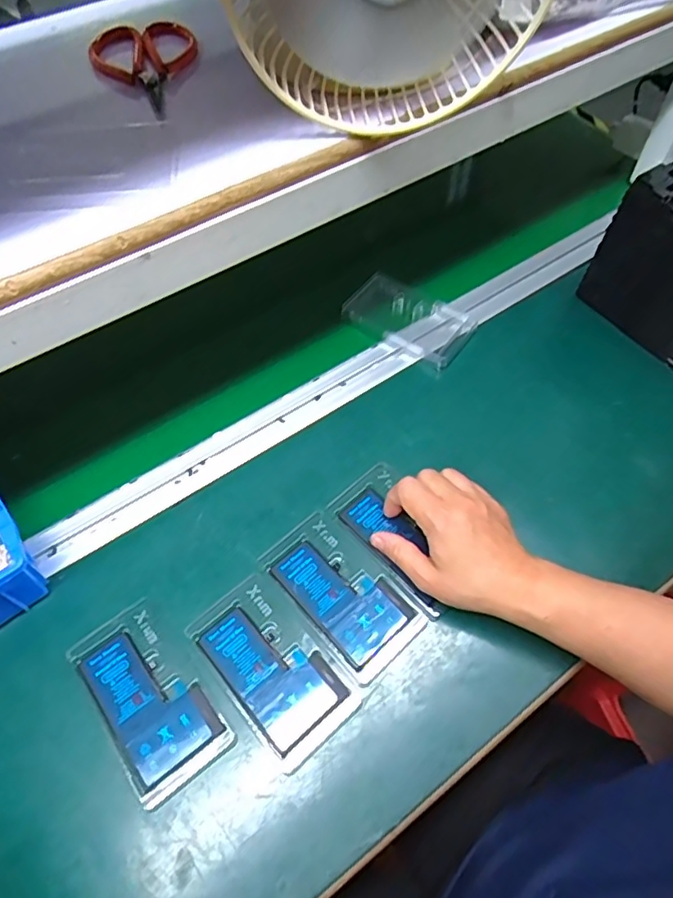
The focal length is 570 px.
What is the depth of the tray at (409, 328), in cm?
60.2
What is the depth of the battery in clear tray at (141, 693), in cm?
40.8
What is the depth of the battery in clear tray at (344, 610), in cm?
44.7
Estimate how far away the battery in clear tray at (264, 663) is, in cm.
41.8
